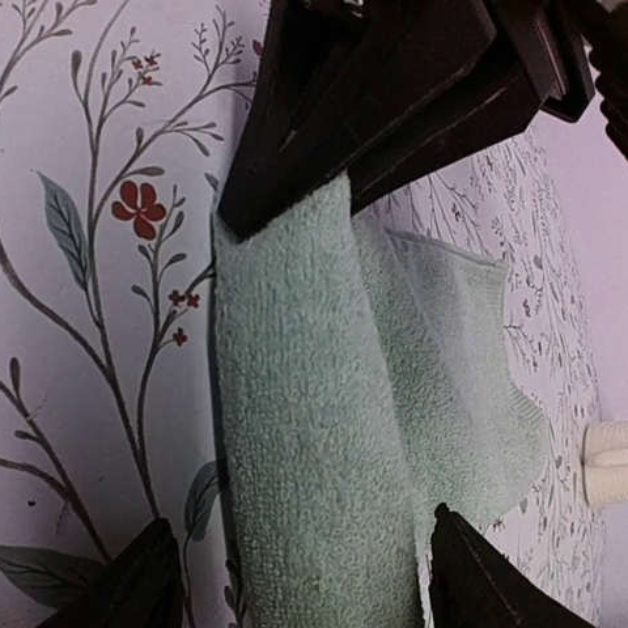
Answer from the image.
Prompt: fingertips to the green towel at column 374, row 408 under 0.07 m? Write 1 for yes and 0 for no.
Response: 1

